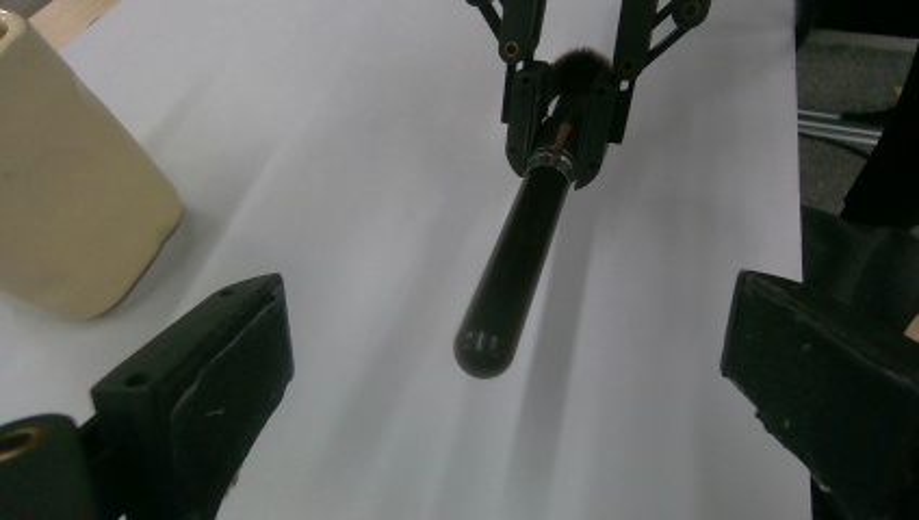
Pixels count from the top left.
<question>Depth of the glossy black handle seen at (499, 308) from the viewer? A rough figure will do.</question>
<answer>5 in</answer>
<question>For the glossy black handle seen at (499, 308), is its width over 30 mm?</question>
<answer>nope</answer>
